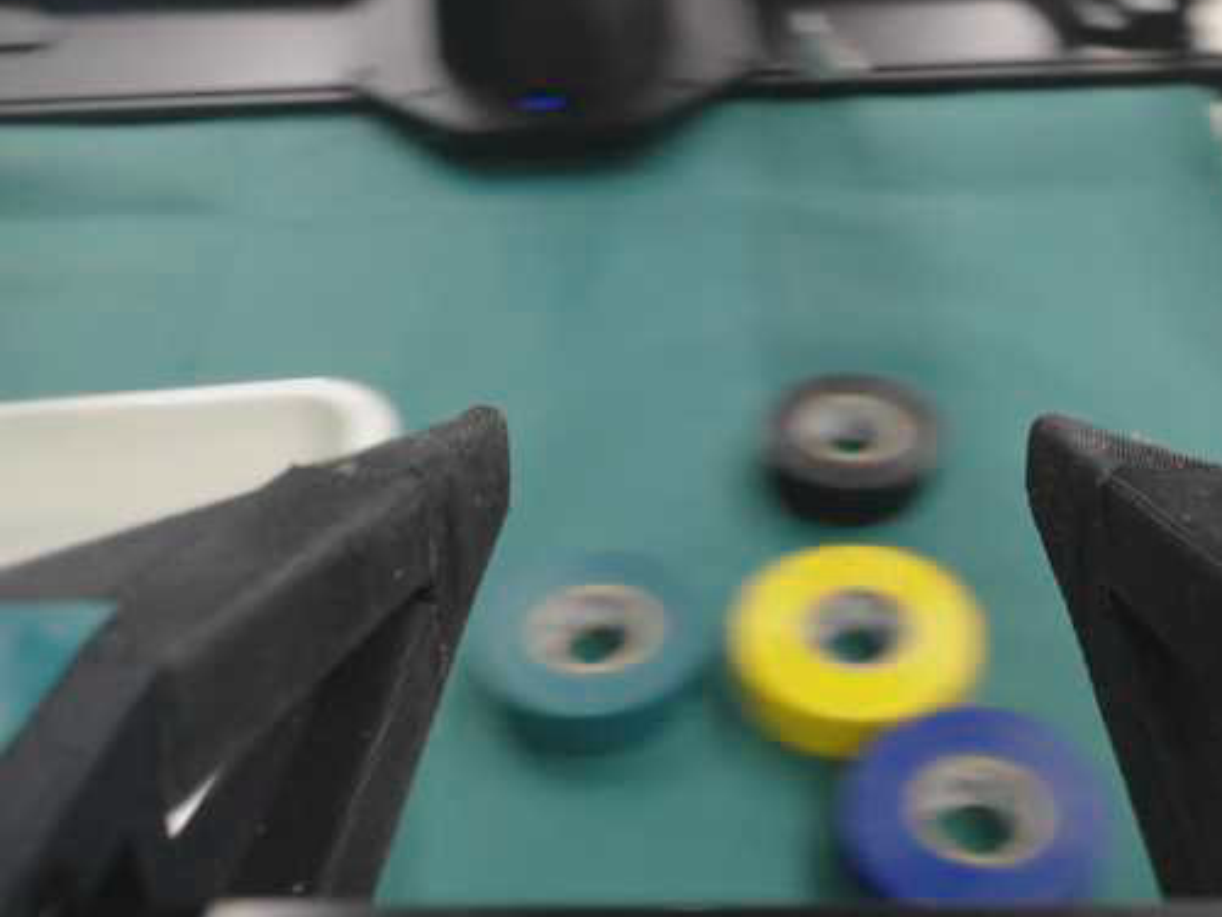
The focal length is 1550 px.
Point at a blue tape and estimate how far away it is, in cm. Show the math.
Location: (891, 854)
Opposite edges: (840, 806), (1106, 806)
Apparent size = 1106 - 840 = 266 px
Actual size ≈ 7.6 cm
Distance = focal length × actual size / apparent size = 1550 × 7.6 / 266 = 44.3 cm
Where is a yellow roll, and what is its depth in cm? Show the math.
Location: (854, 640)
Opposite edges: (744, 694), (958, 583)
Apparent size = √((958 - 744)² + (694 - 583)²) = 241 px
Actual size ≈ 8.1 cm
Distance = focal length × actual size / apparent size = 1550 × 8.1 / 241 = 52.1 cm
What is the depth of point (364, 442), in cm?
52.8
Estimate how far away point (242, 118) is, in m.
0.79
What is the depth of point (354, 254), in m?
0.69
